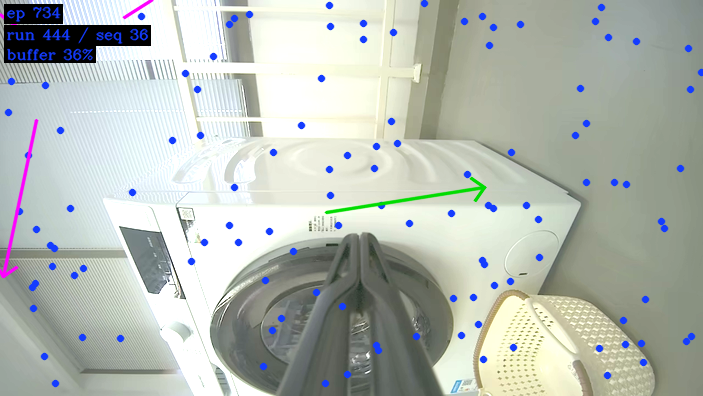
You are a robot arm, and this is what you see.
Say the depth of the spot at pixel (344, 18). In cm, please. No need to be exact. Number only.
102
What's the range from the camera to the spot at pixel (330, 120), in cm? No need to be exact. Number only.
117
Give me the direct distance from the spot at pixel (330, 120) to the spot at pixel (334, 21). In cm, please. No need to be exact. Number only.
37
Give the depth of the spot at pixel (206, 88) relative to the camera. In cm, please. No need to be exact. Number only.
108
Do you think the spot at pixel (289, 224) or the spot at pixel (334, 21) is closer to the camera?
spot at pixel (289, 224)
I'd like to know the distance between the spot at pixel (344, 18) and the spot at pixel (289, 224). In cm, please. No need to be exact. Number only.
96
